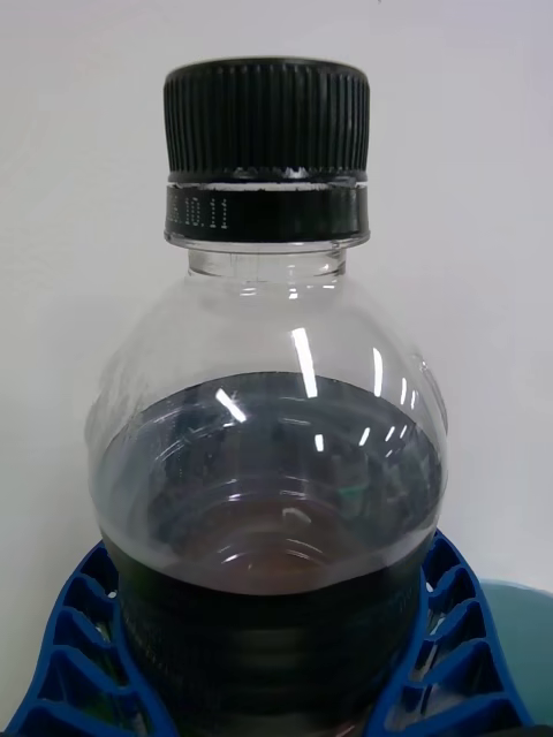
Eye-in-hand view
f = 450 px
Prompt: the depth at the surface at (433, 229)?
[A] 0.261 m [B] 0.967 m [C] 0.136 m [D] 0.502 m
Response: A

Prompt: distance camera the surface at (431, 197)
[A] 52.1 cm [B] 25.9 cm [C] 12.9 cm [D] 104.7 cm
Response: B

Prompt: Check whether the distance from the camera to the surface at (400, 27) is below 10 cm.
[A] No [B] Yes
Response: A

